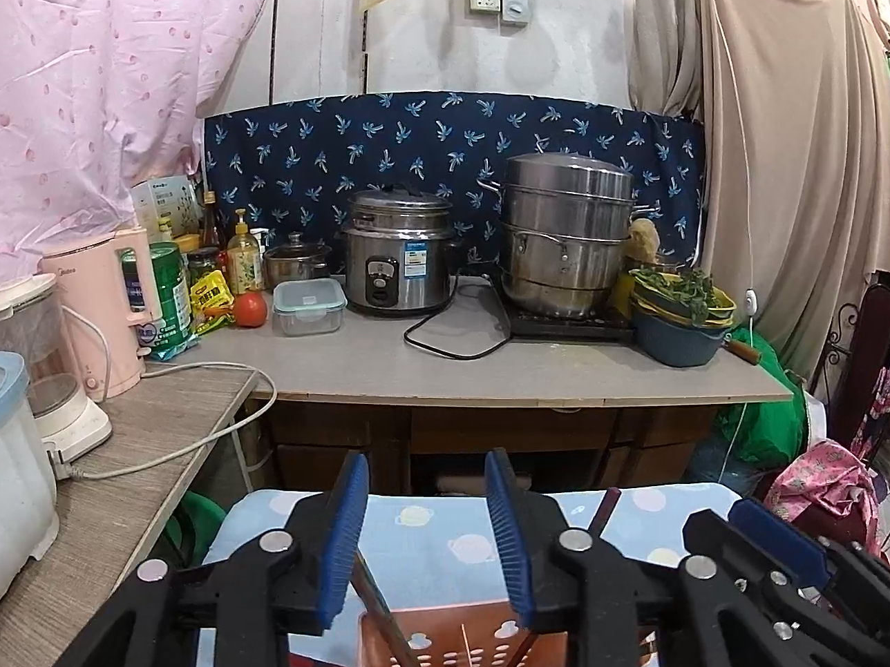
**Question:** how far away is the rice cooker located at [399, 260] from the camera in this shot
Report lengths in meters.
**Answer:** 0.853 meters

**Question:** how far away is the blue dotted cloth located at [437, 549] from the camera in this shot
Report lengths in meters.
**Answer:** 0.416 meters

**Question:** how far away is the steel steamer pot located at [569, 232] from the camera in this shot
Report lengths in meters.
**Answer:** 0.745 meters

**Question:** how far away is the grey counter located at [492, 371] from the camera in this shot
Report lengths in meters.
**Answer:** 0.716 meters

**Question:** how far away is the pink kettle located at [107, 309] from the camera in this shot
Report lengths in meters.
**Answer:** 0.503 meters

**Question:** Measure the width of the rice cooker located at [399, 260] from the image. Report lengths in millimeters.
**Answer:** 222 millimeters

